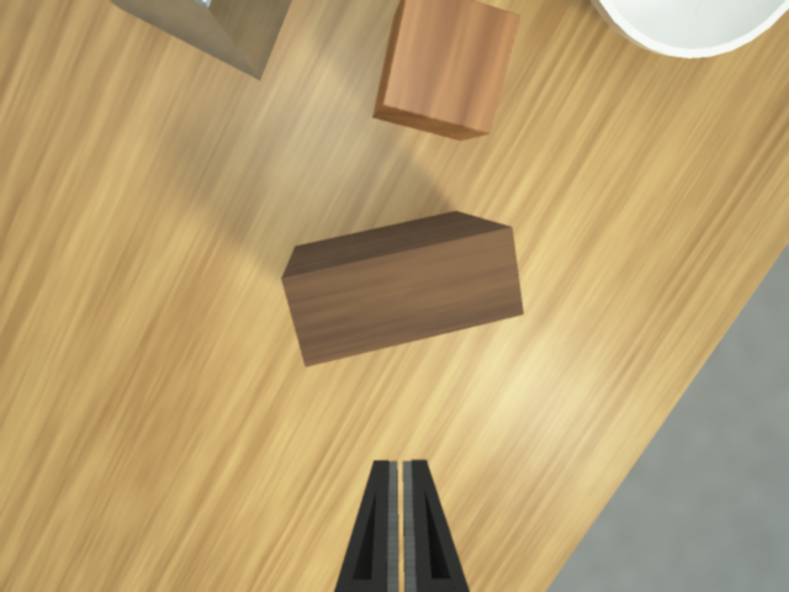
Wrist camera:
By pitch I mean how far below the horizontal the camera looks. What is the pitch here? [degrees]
74°
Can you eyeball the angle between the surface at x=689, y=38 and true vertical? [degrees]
34°
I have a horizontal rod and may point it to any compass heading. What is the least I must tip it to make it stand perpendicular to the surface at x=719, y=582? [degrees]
0°
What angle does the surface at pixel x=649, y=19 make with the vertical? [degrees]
58°
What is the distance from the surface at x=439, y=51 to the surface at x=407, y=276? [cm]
8.1 cm
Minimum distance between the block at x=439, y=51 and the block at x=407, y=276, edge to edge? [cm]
3.1 cm
